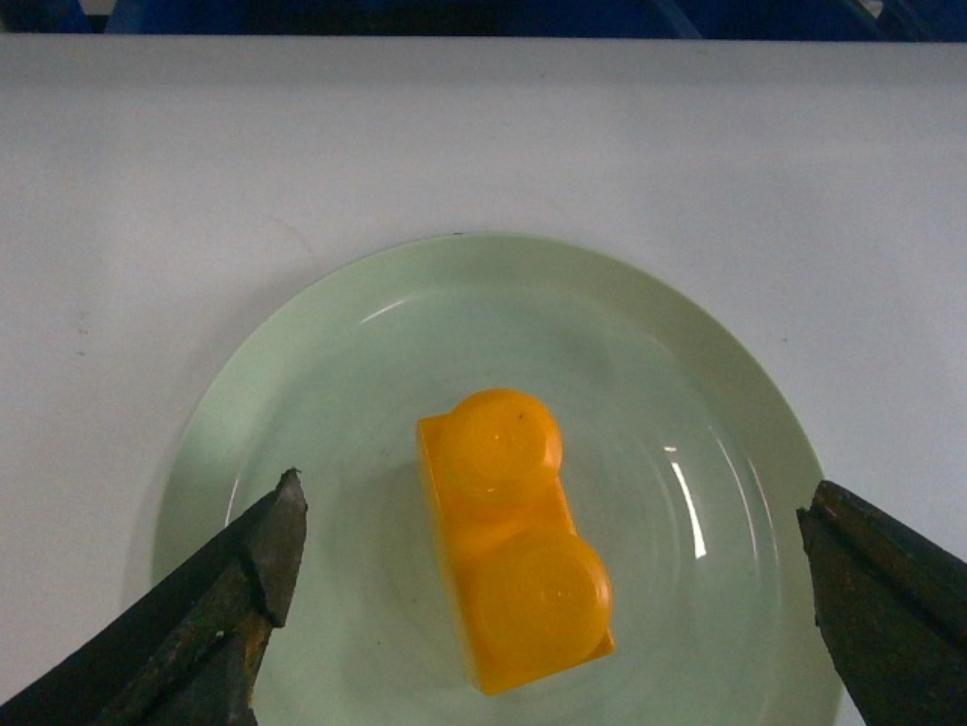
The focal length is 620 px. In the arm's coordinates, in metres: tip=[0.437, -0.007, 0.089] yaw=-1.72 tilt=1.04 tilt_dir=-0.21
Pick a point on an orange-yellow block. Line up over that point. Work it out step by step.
Orange-yellow block: at (514, 537)
Where the gripper would land: (531, 549)
Gap right in the image ~ -0.003 m
Gap up in the image ~ 0.004 m
Image right, in the arm's axes = (cos(yaw), sin(yaw)) = (cos(-1.72), sin(-1.72)) = (-0.149, -0.989)
Image up, in the arm's axes = (-sin(yaw), cos(yaw)) = (0.989, -0.149)
Move = gap right * image right + gap up * image up = -0.003 * (-0.149, -0.989) + 0.004 * (0.989, -0.149) = (0.004, 0.002) m
Target = tip + move = (0.437, -0.007) + (0.004, 0.002) = (0.441, -0.005) m
Length of the move = sqrt(0.004**2 + 0.002**2) = 0.004 m
Lined up already (within 0.02 m)? 0.004 < 0.02, so yes
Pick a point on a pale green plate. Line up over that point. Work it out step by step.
Pale green plate: at (302, 377)
Where the gripper would land: (531, 549)
Gap right in the image ~ -0.060 m
Gap up in the image ~ 0.062 m
Image right, in the arm's axes = (cos(yaw), sin(yaw)) = (cos(-1.72), sin(-1.72)) = (-0.149, -0.989)
Image up, in the arm's axes = (-sin(yaw), cos(yaw)) = (0.989, -0.149)
Move = gap right * image right + gap up * image up = -0.060 * (-0.149, -0.989) + 0.062 * (0.989, -0.149) = (0.070, 0.050) m
Target = tip + move = (0.437, -0.007) + (0.070, 0.050) = (0.507, 0.043) m
Length of the move = sqrt(0.070**2 + 0.050**2) = 0.086 m
Lined up already (within 0.02 m)? 0.086 >= 0.02, so no
